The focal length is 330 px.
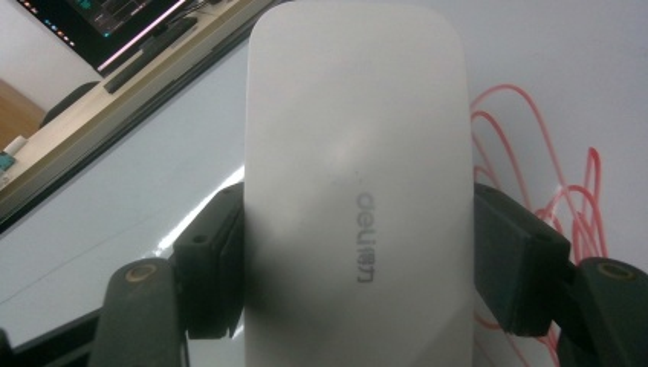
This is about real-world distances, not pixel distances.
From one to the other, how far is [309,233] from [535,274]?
5.2 cm

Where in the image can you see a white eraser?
(359, 190)

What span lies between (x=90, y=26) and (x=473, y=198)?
1321 millimetres

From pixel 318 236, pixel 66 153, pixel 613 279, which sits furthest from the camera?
pixel 66 153

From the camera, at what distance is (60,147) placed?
94.5 cm

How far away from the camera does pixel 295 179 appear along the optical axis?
87 mm

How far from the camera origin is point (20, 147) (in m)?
1.12

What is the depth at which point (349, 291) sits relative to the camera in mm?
87

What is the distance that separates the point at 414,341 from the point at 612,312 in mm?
46

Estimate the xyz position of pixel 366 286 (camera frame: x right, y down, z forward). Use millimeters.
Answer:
(11, 27, 87)

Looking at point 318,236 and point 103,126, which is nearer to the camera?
point 318,236

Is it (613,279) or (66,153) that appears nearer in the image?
(613,279)

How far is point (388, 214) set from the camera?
0.286 ft

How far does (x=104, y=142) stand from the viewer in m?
1.00

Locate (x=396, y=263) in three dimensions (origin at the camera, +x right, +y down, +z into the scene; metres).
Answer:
(0.019, 0.021, 0.087)

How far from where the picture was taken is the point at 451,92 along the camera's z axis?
8.9 centimetres

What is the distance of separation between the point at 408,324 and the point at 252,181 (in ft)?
0.18

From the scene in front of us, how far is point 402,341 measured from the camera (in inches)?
3.47
